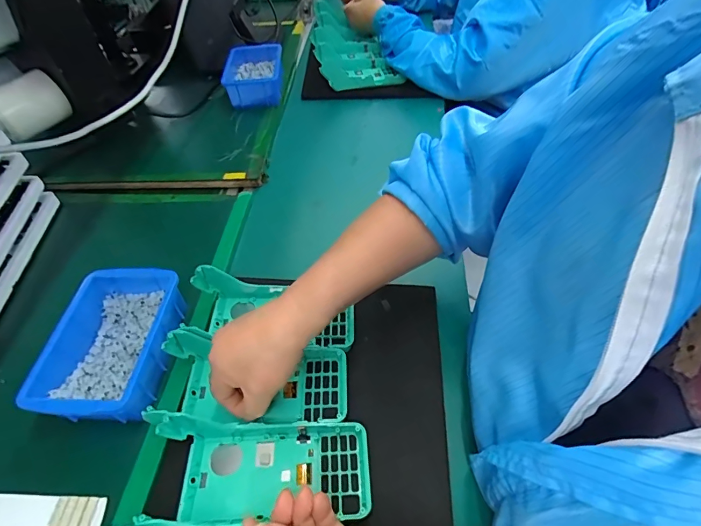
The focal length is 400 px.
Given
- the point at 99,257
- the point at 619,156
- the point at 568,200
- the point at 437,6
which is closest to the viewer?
the point at 619,156

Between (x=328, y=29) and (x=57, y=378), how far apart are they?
0.795 metres

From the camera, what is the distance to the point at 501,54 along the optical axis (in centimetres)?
70.3

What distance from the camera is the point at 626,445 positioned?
17.2 centimetres

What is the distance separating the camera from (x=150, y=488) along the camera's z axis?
337 mm

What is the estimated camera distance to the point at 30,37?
1.990 feet

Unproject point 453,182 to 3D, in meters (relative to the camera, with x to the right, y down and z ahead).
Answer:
(0.087, -0.068, 0.344)

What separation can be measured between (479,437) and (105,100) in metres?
0.791

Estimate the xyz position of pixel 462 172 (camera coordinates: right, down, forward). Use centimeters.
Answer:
(9.5, -7.7, 34.4)

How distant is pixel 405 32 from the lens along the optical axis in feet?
2.519

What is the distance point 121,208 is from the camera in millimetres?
568

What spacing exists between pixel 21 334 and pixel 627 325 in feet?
1.854

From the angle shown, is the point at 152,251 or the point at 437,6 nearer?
the point at 152,251

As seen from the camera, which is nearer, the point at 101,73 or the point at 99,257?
the point at 99,257

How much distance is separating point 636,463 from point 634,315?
0.059m

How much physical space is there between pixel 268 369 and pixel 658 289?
0.851 feet

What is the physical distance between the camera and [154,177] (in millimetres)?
617

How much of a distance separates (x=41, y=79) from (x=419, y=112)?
60.4 centimetres

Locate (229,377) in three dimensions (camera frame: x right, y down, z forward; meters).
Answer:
(-0.097, 0.091, 0.323)

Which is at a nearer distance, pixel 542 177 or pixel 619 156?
pixel 619 156

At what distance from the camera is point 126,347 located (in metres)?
0.408

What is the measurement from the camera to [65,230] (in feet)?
1.821

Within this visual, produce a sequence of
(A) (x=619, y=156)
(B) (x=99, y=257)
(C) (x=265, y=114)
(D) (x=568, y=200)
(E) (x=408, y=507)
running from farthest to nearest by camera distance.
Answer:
(C) (x=265, y=114) → (B) (x=99, y=257) → (E) (x=408, y=507) → (D) (x=568, y=200) → (A) (x=619, y=156)
